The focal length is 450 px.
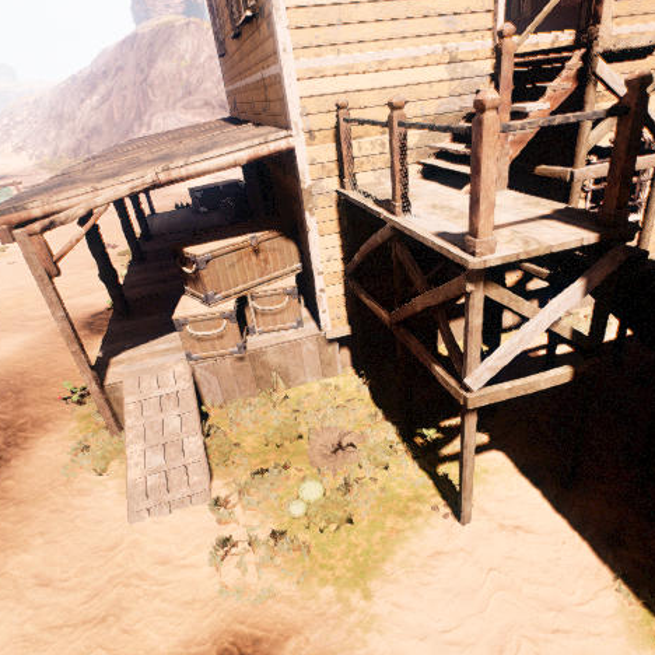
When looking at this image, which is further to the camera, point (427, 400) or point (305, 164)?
point (427, 400)

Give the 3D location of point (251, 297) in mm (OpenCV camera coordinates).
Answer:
(-1311, -498, 7916)

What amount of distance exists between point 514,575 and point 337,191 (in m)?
5.56

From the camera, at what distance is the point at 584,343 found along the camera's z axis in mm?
4465

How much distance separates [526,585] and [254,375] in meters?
5.24

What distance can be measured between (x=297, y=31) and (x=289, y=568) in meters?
6.71

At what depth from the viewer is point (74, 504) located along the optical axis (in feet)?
21.1

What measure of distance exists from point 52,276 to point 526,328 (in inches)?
240

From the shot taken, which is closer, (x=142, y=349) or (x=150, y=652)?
(x=150, y=652)

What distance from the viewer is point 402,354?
593 cm

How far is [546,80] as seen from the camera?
722 centimetres

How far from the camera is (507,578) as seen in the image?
4546 millimetres

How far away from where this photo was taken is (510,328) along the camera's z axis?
925 centimetres

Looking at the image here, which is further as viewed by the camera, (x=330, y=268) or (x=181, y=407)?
(x=330, y=268)

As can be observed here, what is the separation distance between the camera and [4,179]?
163ft

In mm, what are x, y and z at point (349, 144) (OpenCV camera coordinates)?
(324, -2574, 6532)

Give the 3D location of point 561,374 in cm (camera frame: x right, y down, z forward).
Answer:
(238, 48, 441)

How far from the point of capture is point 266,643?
434 centimetres

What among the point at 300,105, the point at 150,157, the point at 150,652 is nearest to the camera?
the point at 150,652

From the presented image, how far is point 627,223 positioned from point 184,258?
618 centimetres

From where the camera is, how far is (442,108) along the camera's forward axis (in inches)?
275

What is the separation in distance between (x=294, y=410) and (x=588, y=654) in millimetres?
5055

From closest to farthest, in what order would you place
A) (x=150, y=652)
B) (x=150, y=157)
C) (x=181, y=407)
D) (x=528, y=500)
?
(x=150, y=652), (x=528, y=500), (x=181, y=407), (x=150, y=157)
